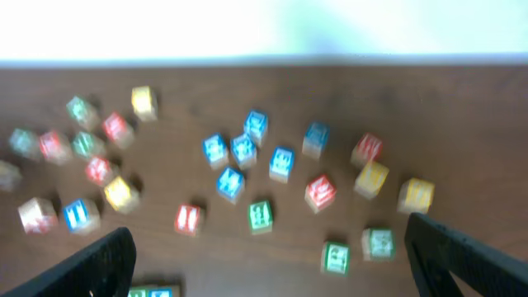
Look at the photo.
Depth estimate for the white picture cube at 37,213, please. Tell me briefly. 15.2 inches from the camera.
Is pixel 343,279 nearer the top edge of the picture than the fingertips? No.
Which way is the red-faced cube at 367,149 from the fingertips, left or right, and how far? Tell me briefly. For the red-faced cube at 367,149: 6.0 inches right.
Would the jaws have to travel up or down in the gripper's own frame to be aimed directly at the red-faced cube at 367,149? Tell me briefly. The gripper should go down.
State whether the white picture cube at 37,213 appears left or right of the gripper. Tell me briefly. Looks like left.
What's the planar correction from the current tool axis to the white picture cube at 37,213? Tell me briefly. Shift 12.9 inches left and 7.0 inches down.
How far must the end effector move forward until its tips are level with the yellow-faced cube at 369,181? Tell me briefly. It's 9.8 inches.
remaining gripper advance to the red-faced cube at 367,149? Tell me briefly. Looks like 11.1 inches.
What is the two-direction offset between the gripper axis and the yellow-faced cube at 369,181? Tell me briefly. You'd move 5.9 inches right and 5.0 inches down.
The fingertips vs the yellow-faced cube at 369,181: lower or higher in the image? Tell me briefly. In the image, the fingertips appear lower than the yellow-faced cube at 369,181.
